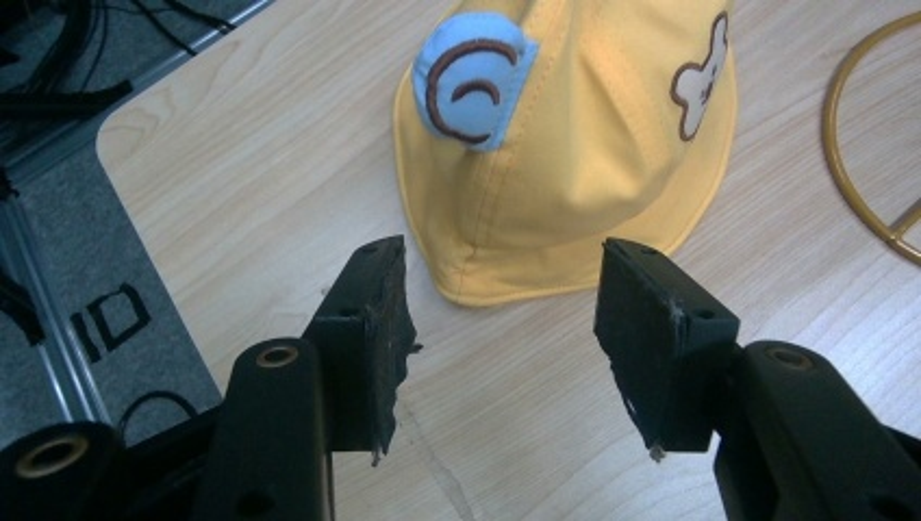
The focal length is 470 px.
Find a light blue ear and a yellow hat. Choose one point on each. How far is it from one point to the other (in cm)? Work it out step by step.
Light blue ear: at (474, 59), depth ≈ 14.7 cm
Yellow hat: at (563, 109), depth ≈ 17.0 cm
Offset in the image plane ≈ 3.4 cm
Depth offset = 17.0 − 14.7 = 2.3 cm
Straight-line distance = √(offset in the image plane² + depth offset²) = √(3.4² + 2.3²) = 4.1 cm
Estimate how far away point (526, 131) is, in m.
0.169
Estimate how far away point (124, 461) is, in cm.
5.8
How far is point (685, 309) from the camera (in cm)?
7.5
